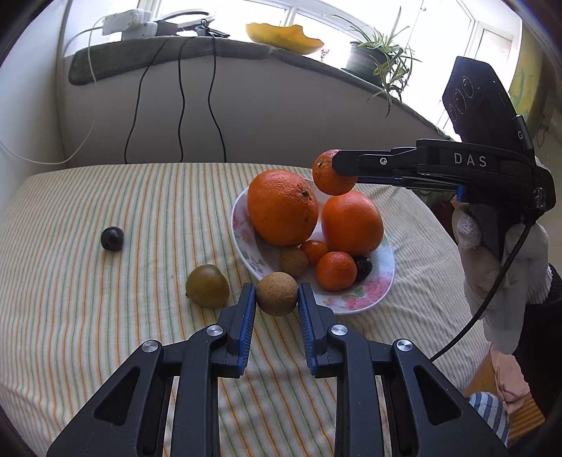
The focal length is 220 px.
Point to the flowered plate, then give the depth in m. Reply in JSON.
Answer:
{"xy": [365, 299], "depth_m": 0.169}

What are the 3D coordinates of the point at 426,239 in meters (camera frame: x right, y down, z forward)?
(0.270, 0.011, 0.320)

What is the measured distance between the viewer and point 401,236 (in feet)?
0.974

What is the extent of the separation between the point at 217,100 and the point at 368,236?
36.9cm

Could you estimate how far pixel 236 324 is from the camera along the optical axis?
8.1 cm

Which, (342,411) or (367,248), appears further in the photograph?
(367,248)

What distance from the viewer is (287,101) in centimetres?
40.2

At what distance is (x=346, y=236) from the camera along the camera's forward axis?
192 millimetres

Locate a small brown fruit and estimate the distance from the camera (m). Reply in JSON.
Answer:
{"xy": [276, 293], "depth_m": 0.109}

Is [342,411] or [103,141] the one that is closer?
[342,411]

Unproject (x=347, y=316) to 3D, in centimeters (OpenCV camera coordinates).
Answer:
(6.5, 7.6, 18.0)

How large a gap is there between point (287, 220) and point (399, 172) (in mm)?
93

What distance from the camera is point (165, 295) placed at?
0.501ft

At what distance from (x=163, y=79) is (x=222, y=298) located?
0.386 meters

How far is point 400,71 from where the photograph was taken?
307 mm

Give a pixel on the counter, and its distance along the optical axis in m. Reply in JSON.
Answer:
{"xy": [105, 316], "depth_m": 0.120}

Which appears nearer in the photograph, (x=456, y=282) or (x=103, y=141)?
(x=456, y=282)

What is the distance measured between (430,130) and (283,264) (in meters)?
0.768

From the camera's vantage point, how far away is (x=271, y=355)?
142 mm

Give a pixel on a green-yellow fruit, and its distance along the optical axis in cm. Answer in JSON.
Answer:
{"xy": [207, 287], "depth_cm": 14.5}

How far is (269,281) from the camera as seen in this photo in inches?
4.49
